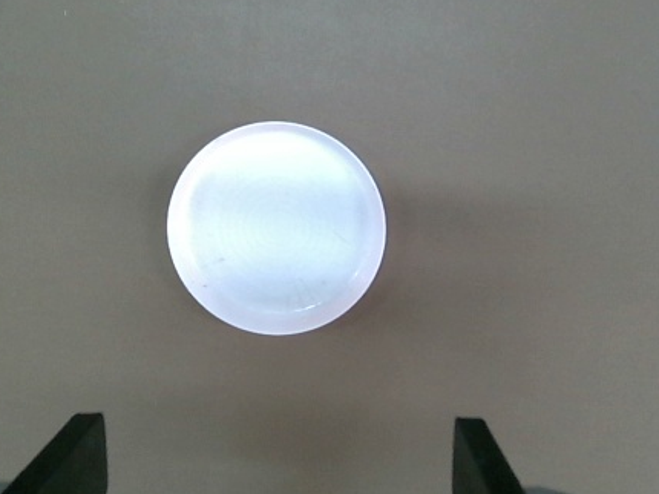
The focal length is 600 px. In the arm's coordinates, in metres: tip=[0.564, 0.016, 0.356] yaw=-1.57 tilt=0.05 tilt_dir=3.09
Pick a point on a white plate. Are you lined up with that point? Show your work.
White plate: at (276, 227)
Spot straight below the gripper: (308, 215)
Error right in the image ≈ -0.028 m
Error up in the image ≈ -0.011 m
Image right, in the arm's axes = (cos(yaw), sin(yaw)) = (cos(-1.57), sin(-1.57)) = (0.001, -1.000)
Image up, in the arm's axes = (-sin(yaw), cos(yaw)) = (1.000, 0.001)
Move = error right * image right + error up * image up = -0.028 * (0.001, -1.000) + (-0.011) * (1.000, 0.001) = (-0.011, 0.028) m
New position = tip + move = (0.564, 0.016) + (-0.011, 0.028) = (0.553, 0.044) m
Length of the move = sqrt((-0.011)^2 + 0.028^2) = 0.030 m
Lined up (within 0.02 m)? 0.030 >= 0.02, so no
